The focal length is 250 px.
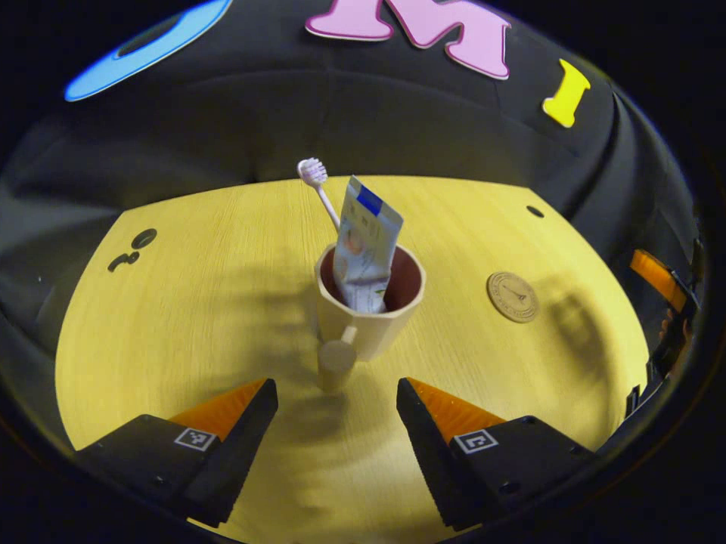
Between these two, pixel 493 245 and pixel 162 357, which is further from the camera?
pixel 493 245

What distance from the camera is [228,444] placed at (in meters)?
0.060

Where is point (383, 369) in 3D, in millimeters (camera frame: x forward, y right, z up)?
(214, 22, -106)

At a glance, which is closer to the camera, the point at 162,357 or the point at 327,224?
the point at 162,357

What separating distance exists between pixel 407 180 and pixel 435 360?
407 mm

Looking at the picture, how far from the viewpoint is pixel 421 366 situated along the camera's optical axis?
0.725 feet

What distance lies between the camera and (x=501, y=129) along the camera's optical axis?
1.114 ft

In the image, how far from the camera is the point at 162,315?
8.18 inches

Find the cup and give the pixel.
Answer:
(370,311)

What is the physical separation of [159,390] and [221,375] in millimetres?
82

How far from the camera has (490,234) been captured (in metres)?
0.391

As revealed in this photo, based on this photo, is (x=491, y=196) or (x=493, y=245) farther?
(x=491, y=196)

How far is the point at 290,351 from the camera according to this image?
0.214 metres

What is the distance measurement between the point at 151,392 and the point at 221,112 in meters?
0.417

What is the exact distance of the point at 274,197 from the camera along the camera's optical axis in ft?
1.249

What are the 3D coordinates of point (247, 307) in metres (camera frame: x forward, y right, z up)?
(0.238, -0.124, -0.044)

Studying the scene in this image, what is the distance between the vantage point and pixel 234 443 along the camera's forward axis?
0.062 metres

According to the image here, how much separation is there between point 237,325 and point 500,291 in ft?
1.095
